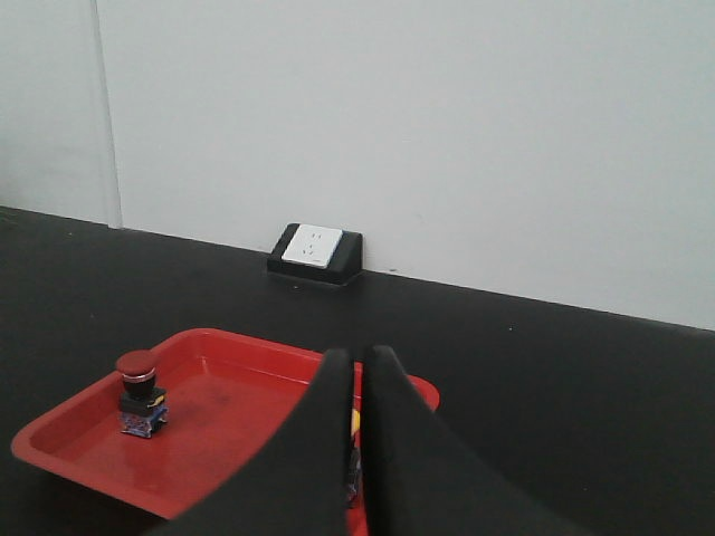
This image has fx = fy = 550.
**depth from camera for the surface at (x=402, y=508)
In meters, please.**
0.064 m.

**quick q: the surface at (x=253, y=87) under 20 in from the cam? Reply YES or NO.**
NO.

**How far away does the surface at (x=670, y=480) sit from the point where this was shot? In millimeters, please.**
503 mm.

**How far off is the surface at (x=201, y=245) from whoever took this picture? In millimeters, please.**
1111 mm.

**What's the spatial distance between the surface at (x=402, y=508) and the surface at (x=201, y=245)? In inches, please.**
43.1 in.

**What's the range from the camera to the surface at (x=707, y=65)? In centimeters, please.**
70.9 cm.

